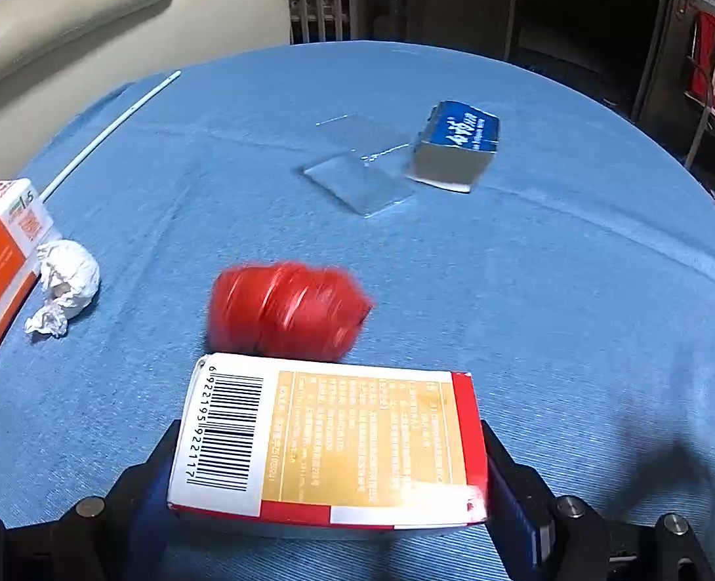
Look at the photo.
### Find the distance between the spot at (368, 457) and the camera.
Approx. 0.097 m

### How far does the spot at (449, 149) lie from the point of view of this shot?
Approx. 0.284 m

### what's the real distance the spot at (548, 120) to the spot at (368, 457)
Approx. 0.467 m

